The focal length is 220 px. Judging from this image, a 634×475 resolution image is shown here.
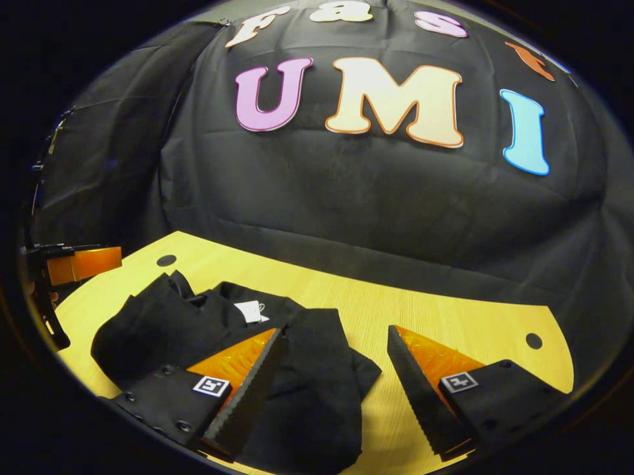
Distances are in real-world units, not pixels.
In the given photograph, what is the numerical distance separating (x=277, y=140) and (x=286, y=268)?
16.89 inches

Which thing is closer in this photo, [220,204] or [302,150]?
[302,150]

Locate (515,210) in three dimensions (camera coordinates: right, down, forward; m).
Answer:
(0.546, -0.107, 0.415)

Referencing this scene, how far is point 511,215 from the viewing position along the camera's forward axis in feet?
1.395

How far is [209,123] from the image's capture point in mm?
591

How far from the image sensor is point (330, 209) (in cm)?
60.7

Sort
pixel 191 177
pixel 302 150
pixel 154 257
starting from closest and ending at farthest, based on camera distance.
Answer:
pixel 154 257, pixel 302 150, pixel 191 177

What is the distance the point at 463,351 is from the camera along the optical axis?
22.0 cm

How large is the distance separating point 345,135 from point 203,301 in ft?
1.779

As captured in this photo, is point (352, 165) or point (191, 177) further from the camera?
point (191, 177)

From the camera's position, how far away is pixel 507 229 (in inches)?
17.44

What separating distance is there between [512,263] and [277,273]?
26.69 inches

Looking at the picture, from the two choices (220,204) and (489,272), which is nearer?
(489,272)

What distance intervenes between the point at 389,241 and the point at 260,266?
13.77 inches

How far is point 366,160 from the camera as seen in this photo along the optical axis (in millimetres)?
531

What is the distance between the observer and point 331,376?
19.6 centimetres

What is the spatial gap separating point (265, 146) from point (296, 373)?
0.647 m

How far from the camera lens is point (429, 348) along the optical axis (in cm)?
9.6

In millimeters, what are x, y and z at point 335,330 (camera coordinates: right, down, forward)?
(24, 139, 262)

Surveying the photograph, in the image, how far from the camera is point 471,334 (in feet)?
0.827

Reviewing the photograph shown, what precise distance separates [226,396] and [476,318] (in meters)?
0.405

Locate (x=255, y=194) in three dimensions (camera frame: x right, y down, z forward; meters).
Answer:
(-0.194, -0.157, 0.667)

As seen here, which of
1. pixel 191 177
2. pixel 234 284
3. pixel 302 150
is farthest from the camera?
pixel 191 177
